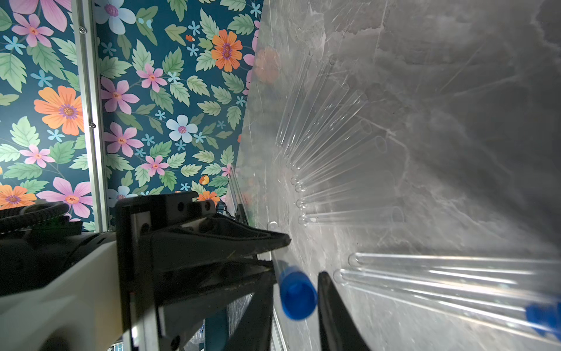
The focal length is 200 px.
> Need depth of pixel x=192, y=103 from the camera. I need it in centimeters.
62.0 centimetres
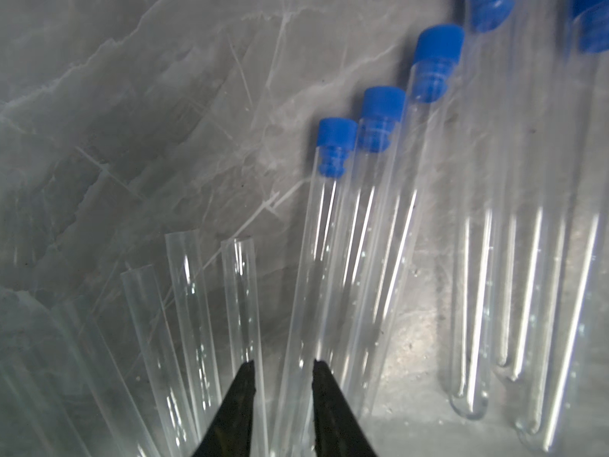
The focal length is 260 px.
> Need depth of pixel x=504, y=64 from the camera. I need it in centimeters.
9.9 centimetres
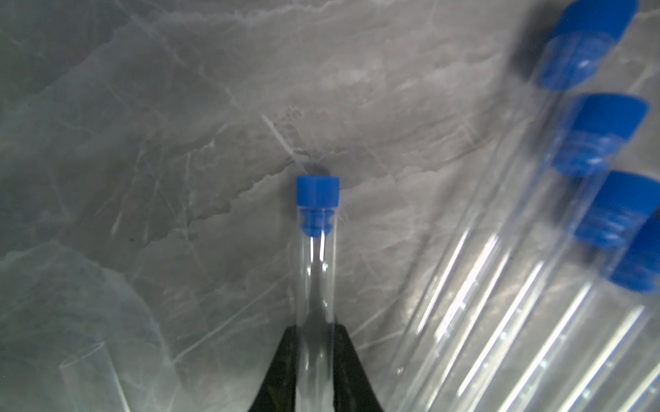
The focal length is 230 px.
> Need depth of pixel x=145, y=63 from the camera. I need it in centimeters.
9.2 centimetres
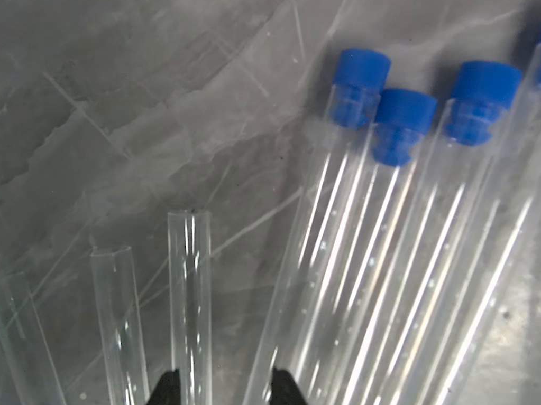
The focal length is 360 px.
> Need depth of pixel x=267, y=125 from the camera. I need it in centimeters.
12.3 centimetres
